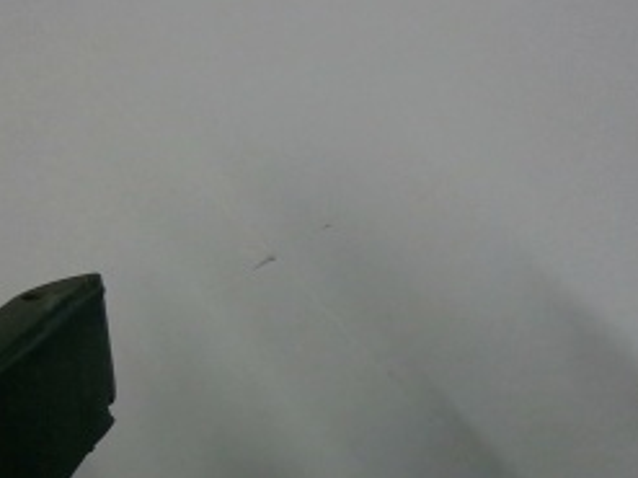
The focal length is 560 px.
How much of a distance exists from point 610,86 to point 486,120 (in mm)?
47

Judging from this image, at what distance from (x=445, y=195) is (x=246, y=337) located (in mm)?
69

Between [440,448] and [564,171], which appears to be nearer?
[440,448]

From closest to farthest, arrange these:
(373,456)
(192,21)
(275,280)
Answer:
1. (373,456)
2. (275,280)
3. (192,21)

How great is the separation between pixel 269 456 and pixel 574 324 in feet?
0.274

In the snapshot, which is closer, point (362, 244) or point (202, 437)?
point (202, 437)

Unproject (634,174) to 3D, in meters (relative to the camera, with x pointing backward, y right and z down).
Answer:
(-0.166, 0.095, -0.019)

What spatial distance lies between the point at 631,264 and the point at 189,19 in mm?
157

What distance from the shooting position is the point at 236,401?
130 mm

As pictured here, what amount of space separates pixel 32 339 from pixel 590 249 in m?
0.140

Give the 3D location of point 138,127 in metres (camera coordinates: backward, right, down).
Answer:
(-0.168, -0.053, -0.033)

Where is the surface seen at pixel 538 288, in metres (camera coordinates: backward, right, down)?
(-0.147, 0.058, 0.013)

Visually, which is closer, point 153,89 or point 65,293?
point 65,293

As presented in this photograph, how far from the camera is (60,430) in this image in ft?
0.231

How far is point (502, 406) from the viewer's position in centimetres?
13.1

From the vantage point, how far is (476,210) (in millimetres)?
158

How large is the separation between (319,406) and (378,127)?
0.281 ft

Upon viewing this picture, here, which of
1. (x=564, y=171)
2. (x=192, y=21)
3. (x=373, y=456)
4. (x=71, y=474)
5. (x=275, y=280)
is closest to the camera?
(x=71, y=474)

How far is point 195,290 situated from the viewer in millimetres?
143

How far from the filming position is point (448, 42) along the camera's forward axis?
0.625 feet

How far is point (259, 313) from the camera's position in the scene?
14.0 cm

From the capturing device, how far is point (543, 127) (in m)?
0.174

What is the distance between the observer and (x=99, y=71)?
0.584 feet
